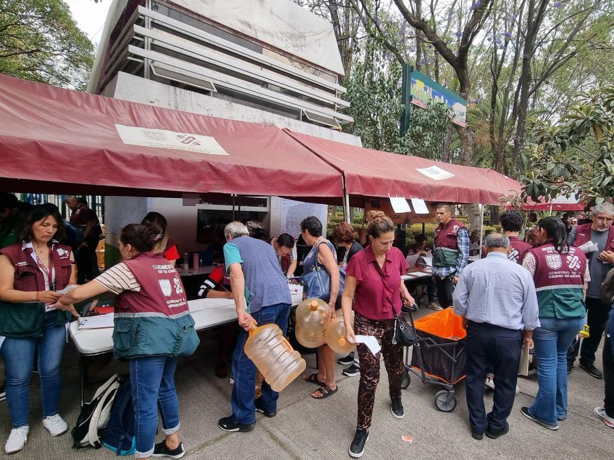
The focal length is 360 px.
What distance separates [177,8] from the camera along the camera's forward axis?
635 centimetres

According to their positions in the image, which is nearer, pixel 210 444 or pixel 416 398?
pixel 210 444

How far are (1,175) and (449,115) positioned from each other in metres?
10.6

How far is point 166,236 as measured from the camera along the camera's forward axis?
2.86 m

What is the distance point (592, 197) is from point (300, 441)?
11.5 feet

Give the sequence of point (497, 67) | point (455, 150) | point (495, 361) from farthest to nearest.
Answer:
point (455, 150)
point (497, 67)
point (495, 361)

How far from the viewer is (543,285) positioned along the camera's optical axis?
2924 mm

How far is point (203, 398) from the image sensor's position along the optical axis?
356 cm

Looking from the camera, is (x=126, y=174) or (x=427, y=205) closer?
(x=126, y=174)

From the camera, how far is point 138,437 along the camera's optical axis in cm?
249

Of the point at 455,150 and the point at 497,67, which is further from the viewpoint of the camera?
the point at 455,150

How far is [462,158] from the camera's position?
11733 millimetres

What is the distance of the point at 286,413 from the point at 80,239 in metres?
4.50

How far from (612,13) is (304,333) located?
1715 cm

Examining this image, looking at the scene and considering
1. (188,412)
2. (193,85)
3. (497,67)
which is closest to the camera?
(188,412)

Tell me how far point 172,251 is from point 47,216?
1.06 meters

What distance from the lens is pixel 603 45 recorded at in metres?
13.4

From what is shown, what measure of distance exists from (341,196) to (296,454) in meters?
2.58

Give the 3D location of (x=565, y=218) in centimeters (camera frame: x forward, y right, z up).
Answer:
(713, 546, 24)

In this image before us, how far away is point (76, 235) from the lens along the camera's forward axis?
17.7 feet

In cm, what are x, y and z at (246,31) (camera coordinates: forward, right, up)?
(729, -118, 400)

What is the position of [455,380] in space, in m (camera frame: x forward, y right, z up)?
(3.34, 1.44, -1.45)

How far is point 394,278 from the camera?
2836mm
